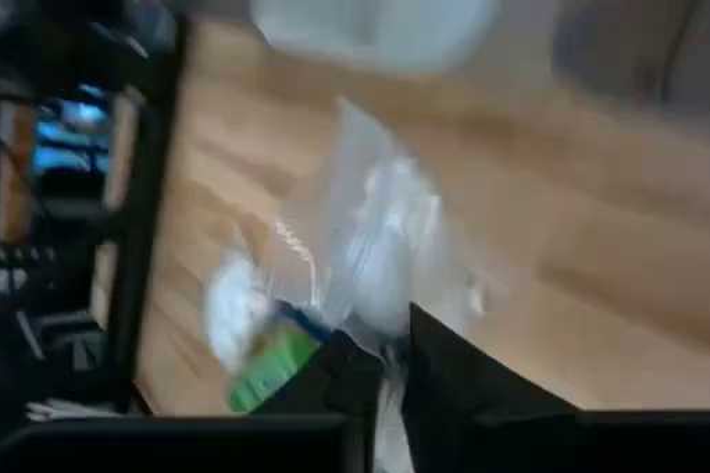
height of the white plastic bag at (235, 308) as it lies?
2.6 centimeters
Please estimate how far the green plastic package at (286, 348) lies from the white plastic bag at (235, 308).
7.0 centimeters
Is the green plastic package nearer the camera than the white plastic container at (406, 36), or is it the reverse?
the white plastic container
